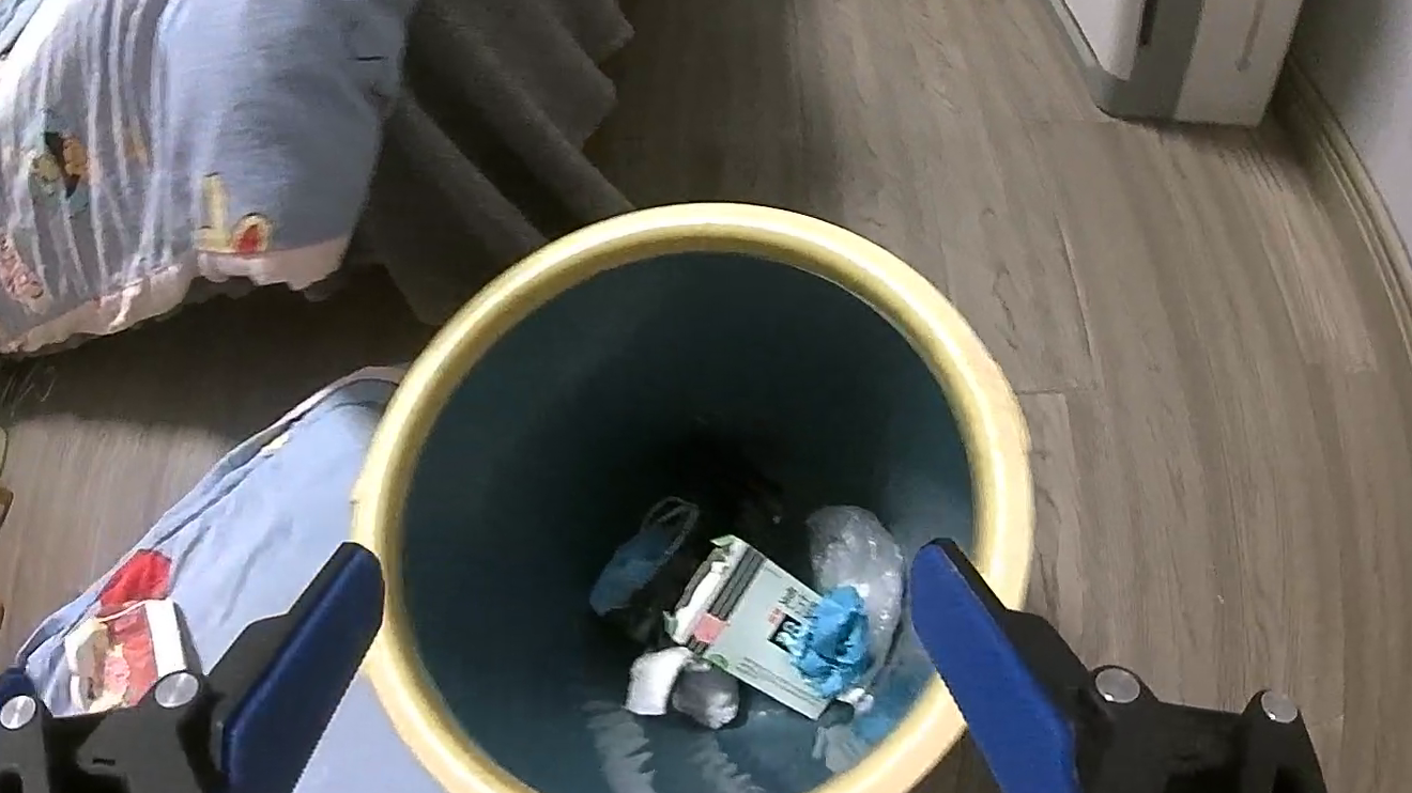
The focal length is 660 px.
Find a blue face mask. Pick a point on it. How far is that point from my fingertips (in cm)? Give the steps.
Where the fingertips would meet: pixel (651, 553), depth ≈ 12.9 cm
Blue face mask: pixel (669, 523), depth ≈ 40.2 cm
Forward = object depth - fingertip depth = 40.2 - 12.9 = 27.3 cm
Right of the fingertips ≈ 1.3 cm
Down from the fingertips ≈ 5.7 cm
Distance = √(forward² + right² + down²) = √(27.3² + 1.3² + 5.7²) = 27.9 cm
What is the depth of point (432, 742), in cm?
20.4
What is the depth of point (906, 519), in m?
0.339
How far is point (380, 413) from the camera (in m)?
0.333
